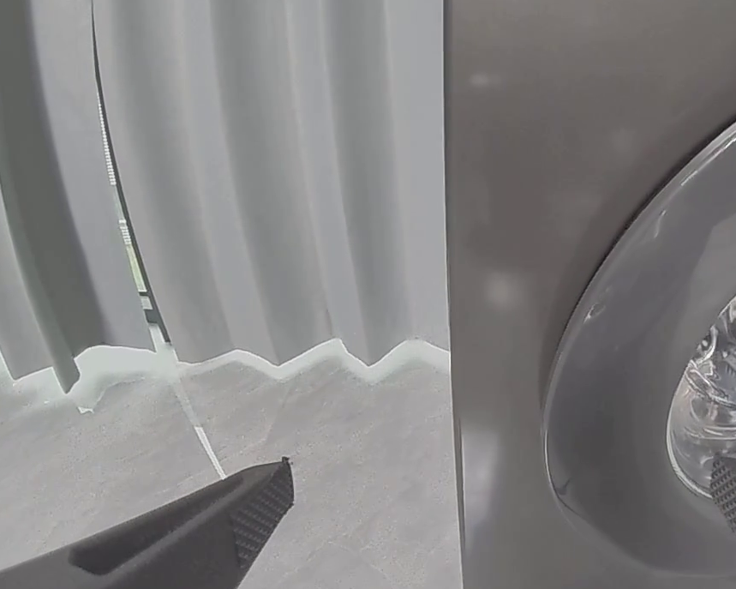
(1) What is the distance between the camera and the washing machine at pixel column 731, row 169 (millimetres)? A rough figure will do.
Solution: 156
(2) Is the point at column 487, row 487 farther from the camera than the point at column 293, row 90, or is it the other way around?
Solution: point at column 293, row 90
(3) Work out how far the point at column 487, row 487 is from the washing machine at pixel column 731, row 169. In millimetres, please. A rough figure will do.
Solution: 294
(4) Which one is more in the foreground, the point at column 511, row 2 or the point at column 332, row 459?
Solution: point at column 511, row 2
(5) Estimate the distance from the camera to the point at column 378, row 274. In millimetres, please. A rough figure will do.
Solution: 904
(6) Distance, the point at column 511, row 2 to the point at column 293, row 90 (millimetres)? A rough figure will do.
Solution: 667
